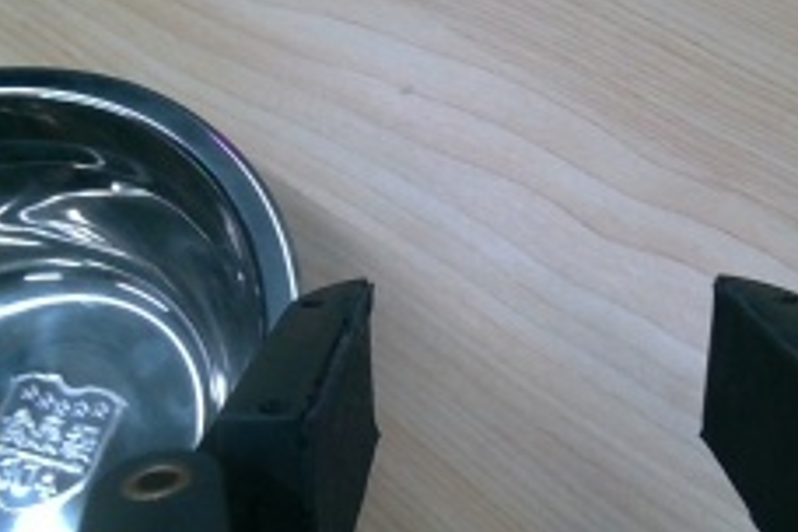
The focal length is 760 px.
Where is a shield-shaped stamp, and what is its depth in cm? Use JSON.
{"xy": [54, 421], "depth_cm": 17.0}
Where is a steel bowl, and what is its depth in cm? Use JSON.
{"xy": [19, 288], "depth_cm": 17.5}
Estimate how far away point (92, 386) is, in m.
0.173
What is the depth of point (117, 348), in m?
0.176
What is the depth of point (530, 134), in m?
0.210
